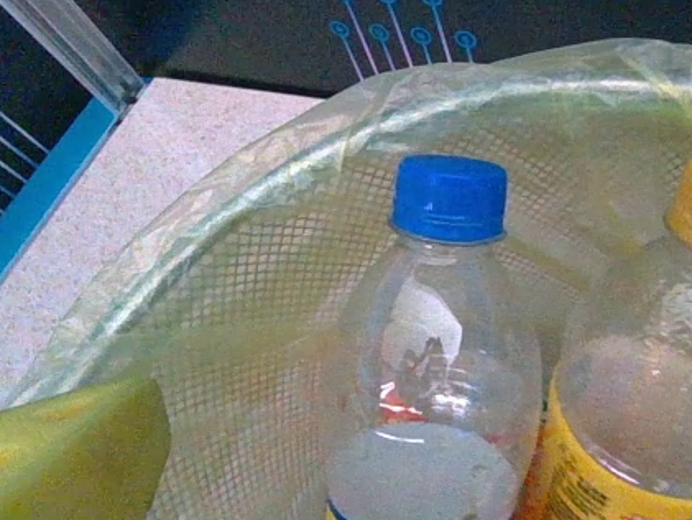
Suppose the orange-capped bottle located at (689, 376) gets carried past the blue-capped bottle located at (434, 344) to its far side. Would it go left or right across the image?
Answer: left
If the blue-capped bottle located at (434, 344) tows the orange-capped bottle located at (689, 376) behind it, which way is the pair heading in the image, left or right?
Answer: left
